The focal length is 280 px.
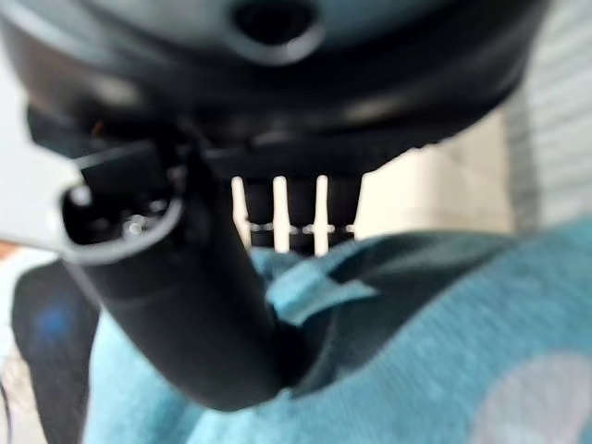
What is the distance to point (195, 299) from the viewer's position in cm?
6.8

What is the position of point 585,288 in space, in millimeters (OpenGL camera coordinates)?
(69, -14, -66)

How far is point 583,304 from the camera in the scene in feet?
0.213

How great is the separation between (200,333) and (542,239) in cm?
9.7

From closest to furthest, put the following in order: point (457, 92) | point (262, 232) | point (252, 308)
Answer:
point (457, 92) → point (252, 308) → point (262, 232)

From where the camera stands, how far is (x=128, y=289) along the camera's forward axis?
0.063m

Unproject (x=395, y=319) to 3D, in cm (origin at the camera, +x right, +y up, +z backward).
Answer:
(3.1, -2.7, -8.7)

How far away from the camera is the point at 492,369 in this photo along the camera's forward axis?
0.073 metres

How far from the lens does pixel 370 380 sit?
8.4cm

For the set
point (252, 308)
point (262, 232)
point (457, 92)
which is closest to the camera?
point (457, 92)

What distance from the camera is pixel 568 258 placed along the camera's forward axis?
71mm

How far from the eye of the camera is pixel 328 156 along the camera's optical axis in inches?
2.45

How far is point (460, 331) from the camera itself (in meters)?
0.077

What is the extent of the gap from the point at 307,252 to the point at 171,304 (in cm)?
8.8

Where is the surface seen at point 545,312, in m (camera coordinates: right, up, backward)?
(0.062, -0.020, -0.068)

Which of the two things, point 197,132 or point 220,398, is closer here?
point 197,132

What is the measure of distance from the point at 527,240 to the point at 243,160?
0.081m

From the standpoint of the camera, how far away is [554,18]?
0.622 meters

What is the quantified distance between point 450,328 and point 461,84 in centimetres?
6.2

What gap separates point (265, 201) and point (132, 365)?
0.298 feet

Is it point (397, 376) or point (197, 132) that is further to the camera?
point (397, 376)

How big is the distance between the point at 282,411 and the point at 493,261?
0.081 m

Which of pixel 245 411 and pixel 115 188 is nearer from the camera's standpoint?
pixel 115 188
